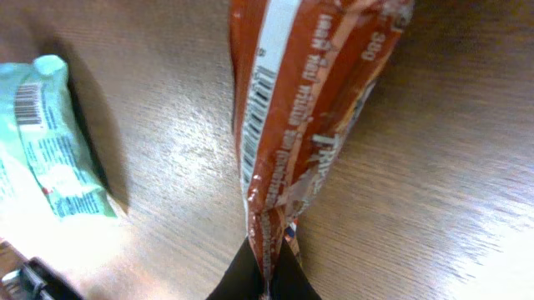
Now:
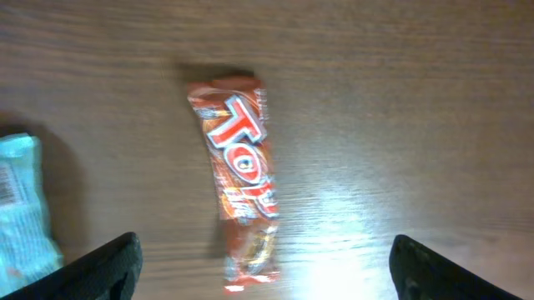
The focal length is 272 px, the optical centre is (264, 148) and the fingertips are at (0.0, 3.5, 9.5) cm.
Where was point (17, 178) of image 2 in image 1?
[43, 99]
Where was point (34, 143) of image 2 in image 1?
[62, 66]
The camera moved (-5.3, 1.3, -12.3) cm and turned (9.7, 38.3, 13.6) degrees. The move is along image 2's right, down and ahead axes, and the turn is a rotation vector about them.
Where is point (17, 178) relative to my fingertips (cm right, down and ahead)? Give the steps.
Match in image 1: (43, 99)
Lens distortion: small
Corrected for the turn = (43, 99) rotated by (-9.7, -38.3, -13.6) degrees = (-980, 336)
Disparity in x = -980 - 17 = -997 px
Pixels from centre = -980 - 264 = -1244 px
Depth = (focal length * move right - pixels from centre * move ahead) / disparity = (272 * (-5.3) - (-1244) * (-12.3)) / (-997) = (-1441.6 - 15301.2) / (-997) = -16742.8 / (-997) = 16.8 cm
Right of the camera ~ -15.5 cm
Down from the camera ~ 1.9 cm
Offset = (right, down, depth) - fingertips = (-15.5, 1.9, 16.8) - (0.0, 3.5, 9.5) = (-15.5, -1.6, 7.3) cm
If I closed now, would that point be between the fingertips? no
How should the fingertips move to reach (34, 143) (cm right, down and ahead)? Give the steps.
Match in image 1: (62, 66)
Lens distortion: small
Corrected for the turn = (62, 66) rotated by (-9.7, -38.3, -13.6) degrees = (-760, 200)
Disparity in x = -760 - 34 = -794 px
Pixels from centre = -760 - 264 = -1024 px
Depth = (focal length * move right - pixels from centre * move ahead) / disparity = (272 * (-5.3) - (-1024) * (-12.3)) / (-794) = (-1441.6 - 12595.2) / (-794) = -14036.8 / (-794) = 17.7 cm
Right of the camera ~ -15.2 cm
Down from the camera ~ -0.3 cm
Offset = (right, down, depth) - fingertips = (-15.2, -0.3, 17.7) - (0.0, 3.5, 9.5) = (-15.2, -3.8, 8.2) cm
If I closed now, would that point be between the fingertips? no
